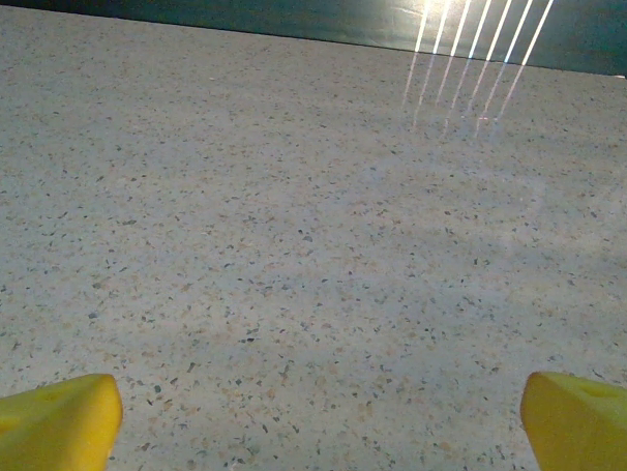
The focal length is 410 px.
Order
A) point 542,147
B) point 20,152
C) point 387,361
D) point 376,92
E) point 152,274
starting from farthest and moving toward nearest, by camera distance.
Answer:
point 376,92 → point 542,147 → point 20,152 → point 152,274 → point 387,361

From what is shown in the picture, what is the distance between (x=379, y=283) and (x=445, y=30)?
31.5 cm

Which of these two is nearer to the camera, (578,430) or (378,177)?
(578,430)

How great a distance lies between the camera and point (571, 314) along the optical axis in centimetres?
20.6

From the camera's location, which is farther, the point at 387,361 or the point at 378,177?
the point at 378,177

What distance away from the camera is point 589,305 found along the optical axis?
0.690 ft

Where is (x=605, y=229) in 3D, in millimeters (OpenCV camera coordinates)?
(184, -4, 252)

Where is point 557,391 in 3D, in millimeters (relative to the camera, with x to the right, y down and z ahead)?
(49, 32, 80)

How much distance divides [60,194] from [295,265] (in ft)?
0.491

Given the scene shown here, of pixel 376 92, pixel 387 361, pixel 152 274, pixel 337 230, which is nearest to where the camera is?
pixel 387 361

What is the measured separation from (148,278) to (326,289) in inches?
3.55

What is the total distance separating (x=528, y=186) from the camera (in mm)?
277

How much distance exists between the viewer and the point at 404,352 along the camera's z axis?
0.606 feet

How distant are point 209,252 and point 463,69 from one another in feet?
1.042

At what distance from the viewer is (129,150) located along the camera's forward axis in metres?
0.274

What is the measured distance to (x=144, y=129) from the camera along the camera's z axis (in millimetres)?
291

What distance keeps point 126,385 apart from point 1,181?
0.167 m

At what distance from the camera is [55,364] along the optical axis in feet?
0.557

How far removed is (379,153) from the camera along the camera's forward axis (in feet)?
0.954

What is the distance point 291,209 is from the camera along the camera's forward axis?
0.245 m

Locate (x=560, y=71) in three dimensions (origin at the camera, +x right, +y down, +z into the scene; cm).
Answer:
(25.0, -16.5, 40.9)

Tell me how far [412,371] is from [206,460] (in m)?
0.093

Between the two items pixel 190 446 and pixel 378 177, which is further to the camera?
pixel 378 177
